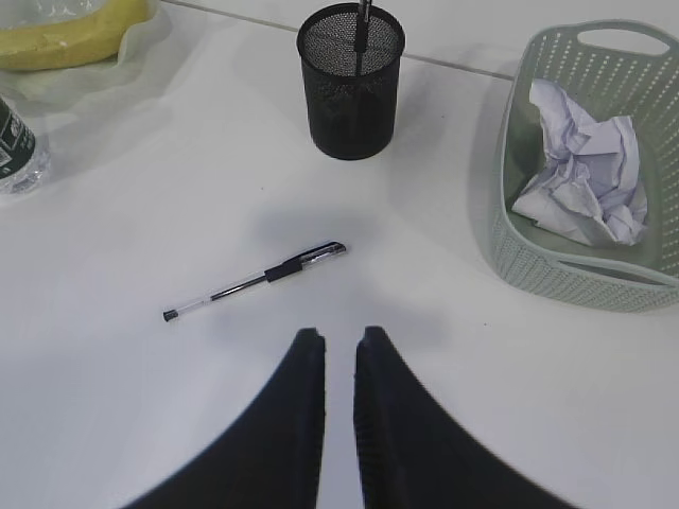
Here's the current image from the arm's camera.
Operator: Estimate the true distance between the surface at x=141, y=345 and the loose pen at x=256, y=279.
Options: 9.8 cm | 4.8 cm
Robot: 9.8 cm
Operator: Estimate the true distance between the surface at x=46, y=436 and the surface at x=348, y=221.
Options: 14.4 cm | 27.4 cm
Robot: 27.4 cm
Operator: Estimate the true distance between the surface at x=534, y=151 and the surface at x=231, y=191.
Options: 15.4 cm | 26.8 cm
Robot: 26.8 cm
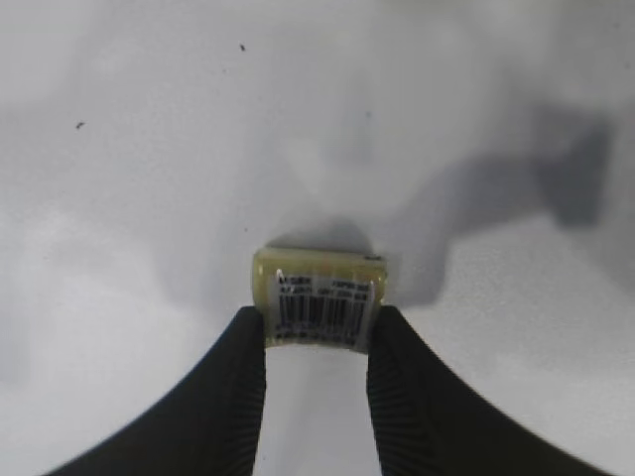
Operator: Estimate the true distance between the yellowish eraser at x=317, y=297 and the surface at x=219, y=373.
Options: 1.8 cm | 3.2 cm | 0.6 cm | 1.0 cm
Robot: 3.2 cm
Operator: Estimate the true distance between the surface at x=541, y=454 and the surface at x=65, y=340.
Options: 7.7 cm | 18.9 cm | 12.0 cm
Robot: 12.0 cm
Operator: Estimate the true distance between the surface at x=391, y=51 and the surface at x=37, y=24.
Options: 14.4 cm | 8.1 cm | 25.6 cm | 4.5 cm
Robot: 8.1 cm
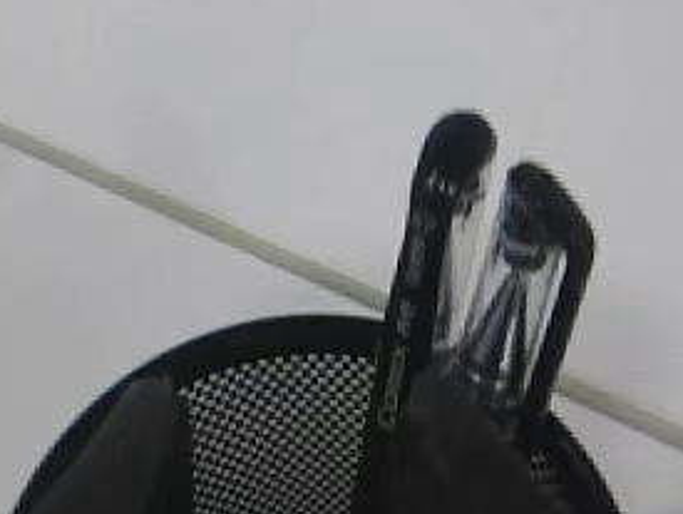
Operator: Estimate the true distance between the holder at x=242, y=336 and the surface at x=401, y=115.
Options: 9.8 cm | 17.0 cm
Robot: 17.0 cm
Operator: Estimate the true distance between the surface at x=617, y=184 and the surface at x=122, y=264.
Options: 8.1 cm | 13.0 cm | 20.7 cm | 5.1 cm
Robot: 13.0 cm
Operator: Estimate the true distance between the surface at x=222, y=184 and the surface at x=681, y=381.
Options: 5.9 cm | 12.7 cm | 8.7 cm | 18.6 cm
Robot: 12.7 cm
